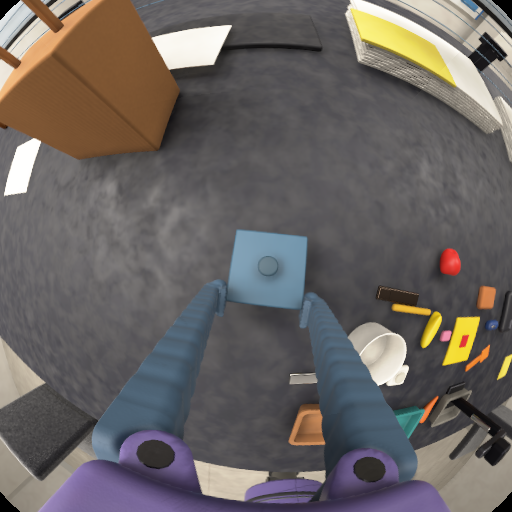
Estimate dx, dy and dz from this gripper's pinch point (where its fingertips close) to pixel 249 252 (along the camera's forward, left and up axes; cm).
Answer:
(0.6, 2.0, 7.3)

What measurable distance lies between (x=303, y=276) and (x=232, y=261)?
0.338ft

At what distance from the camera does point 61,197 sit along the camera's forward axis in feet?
1.216

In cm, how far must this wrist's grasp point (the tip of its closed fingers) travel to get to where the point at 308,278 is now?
9.9

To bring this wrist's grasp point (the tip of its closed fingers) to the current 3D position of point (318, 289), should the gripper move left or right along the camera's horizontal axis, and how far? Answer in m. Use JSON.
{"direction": "right", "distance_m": 0.096}

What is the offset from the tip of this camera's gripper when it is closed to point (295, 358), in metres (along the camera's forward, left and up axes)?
(0.055, -0.062, -0.121)

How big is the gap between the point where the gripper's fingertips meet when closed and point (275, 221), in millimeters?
139

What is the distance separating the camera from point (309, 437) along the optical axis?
332 millimetres

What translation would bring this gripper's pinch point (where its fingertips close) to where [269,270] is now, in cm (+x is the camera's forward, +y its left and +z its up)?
(-1.6, -0.7, 4.9)

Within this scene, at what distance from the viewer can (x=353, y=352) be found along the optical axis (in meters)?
0.113

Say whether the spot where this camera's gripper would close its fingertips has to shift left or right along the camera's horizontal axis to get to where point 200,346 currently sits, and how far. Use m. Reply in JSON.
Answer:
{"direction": "left", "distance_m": 0.044}

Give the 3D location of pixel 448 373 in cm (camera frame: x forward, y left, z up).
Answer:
(33.3, -52.5, -32.1)

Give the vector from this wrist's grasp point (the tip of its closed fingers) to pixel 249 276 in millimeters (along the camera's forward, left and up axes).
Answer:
(-3, 20, 39)

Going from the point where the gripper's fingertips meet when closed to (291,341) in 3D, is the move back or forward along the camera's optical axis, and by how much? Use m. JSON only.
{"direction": "forward", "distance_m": 0.055}

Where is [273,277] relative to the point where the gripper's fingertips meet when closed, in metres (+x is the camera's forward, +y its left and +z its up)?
(-0.005, -0.013, 0.038)

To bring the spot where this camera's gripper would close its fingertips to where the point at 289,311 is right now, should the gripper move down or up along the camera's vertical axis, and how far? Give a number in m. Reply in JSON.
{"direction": "down", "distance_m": 0.028}

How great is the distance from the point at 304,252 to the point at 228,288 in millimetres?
120

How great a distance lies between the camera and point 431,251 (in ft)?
1.100

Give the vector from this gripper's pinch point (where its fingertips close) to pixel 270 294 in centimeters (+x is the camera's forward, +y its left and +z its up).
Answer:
(-1.1, -0.9, 1.5)

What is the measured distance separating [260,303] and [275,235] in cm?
10.1
